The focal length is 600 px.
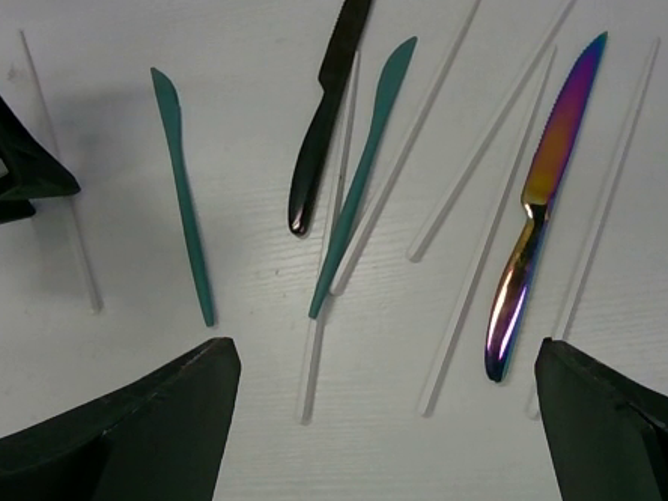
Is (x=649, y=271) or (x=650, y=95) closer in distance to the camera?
(x=649, y=271)

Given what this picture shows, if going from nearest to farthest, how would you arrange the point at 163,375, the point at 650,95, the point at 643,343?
1. the point at 163,375
2. the point at 643,343
3. the point at 650,95

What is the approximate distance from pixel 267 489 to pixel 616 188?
257 millimetres

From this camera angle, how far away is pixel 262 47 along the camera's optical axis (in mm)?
402

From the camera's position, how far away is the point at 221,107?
0.398 m

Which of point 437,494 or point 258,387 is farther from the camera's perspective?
point 258,387

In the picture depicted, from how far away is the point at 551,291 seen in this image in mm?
315

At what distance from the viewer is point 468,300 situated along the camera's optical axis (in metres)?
0.325

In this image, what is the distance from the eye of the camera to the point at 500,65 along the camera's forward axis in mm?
355

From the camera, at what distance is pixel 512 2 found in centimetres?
36.3

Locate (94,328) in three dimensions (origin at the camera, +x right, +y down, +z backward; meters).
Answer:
(-0.150, 0.049, -0.383)

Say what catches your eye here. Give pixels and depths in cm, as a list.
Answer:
- black knife [340,85]: 37.6 cm
- iridescent purple knife [546,197]: 32.4 cm
- thin white strip [78,239]: 40.2 cm
- teal knife [182,197]: 38.7 cm

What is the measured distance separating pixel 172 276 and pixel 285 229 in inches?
3.05

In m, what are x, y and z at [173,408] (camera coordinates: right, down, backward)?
(-0.029, 0.029, -0.110)

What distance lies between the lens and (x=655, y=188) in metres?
0.313

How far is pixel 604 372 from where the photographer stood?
0.110 m

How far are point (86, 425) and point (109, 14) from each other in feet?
1.378

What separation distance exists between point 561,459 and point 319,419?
0.734 feet
